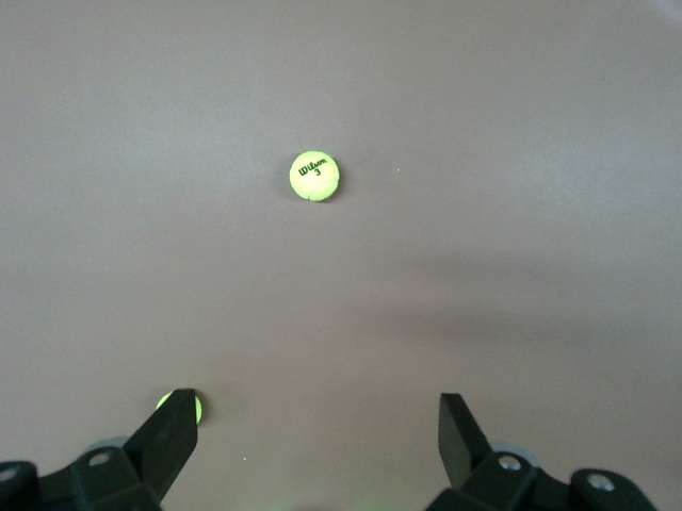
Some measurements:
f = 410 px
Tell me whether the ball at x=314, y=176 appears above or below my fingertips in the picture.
Above
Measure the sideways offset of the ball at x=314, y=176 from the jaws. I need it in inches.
left 1.2
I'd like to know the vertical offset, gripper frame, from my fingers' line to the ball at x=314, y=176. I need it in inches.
up 5.5
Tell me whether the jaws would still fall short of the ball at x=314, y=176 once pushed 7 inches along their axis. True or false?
True
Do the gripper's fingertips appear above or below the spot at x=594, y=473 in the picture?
Above
